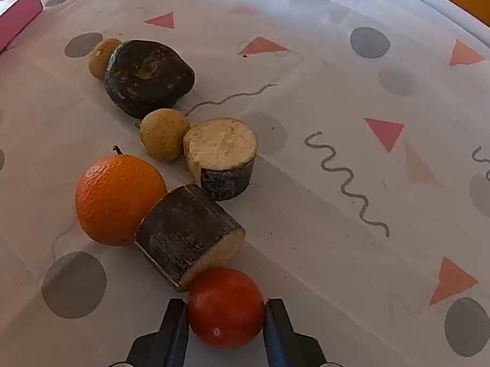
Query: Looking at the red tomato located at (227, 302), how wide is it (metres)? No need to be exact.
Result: 0.03 m
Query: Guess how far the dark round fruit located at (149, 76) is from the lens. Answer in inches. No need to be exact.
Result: 7 in
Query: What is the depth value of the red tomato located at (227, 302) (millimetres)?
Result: 110 mm
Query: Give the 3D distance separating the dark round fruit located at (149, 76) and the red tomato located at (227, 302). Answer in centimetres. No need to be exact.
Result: 13 cm
